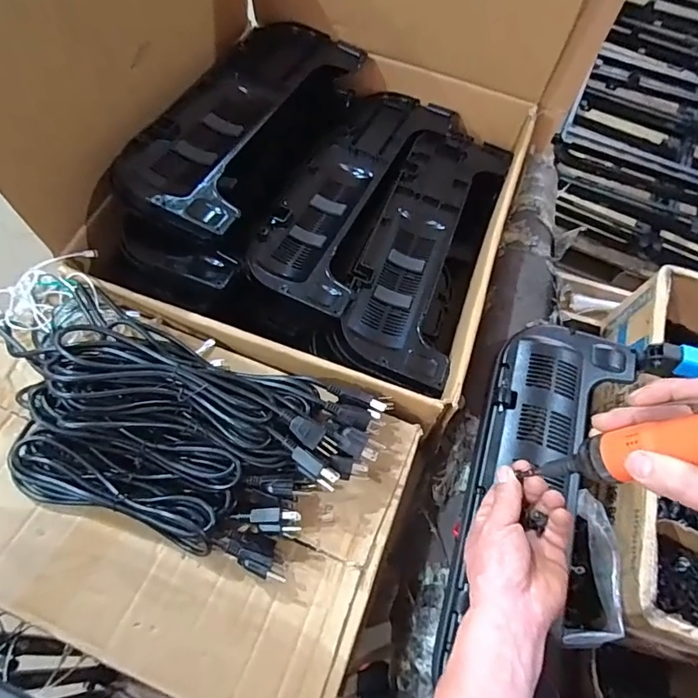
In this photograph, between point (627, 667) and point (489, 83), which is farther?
point (489, 83)

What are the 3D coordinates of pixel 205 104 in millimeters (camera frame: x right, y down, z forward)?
(-202, -342, 657)

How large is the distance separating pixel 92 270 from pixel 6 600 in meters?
0.40

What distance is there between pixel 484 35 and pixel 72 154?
2.029 ft

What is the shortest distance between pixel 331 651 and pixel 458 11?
866mm

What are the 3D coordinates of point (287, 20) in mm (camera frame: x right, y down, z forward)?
(-106, -563, 805)

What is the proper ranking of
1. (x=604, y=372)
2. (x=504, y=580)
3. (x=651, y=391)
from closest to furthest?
(x=651, y=391) → (x=504, y=580) → (x=604, y=372)

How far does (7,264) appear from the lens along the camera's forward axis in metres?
1.79

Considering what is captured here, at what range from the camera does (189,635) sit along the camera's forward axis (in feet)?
1.54

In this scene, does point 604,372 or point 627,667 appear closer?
point 604,372

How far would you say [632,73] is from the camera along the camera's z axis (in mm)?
1686

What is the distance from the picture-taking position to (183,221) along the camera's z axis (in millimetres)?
571

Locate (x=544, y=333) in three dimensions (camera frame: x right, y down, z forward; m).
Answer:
(0.256, -0.020, 0.613)

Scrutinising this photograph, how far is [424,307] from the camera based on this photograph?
2.216 ft

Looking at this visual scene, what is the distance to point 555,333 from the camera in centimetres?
61.4

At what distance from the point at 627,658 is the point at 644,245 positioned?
134.2cm

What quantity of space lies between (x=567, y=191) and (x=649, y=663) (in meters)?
1.35

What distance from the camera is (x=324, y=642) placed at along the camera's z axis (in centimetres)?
46.2

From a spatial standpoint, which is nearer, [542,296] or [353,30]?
[542,296]

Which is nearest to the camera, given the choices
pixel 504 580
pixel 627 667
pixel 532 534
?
pixel 504 580

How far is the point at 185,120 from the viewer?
63.7 centimetres

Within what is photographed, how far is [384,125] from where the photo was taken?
31.84 inches

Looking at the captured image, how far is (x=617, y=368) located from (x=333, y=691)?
0.49m
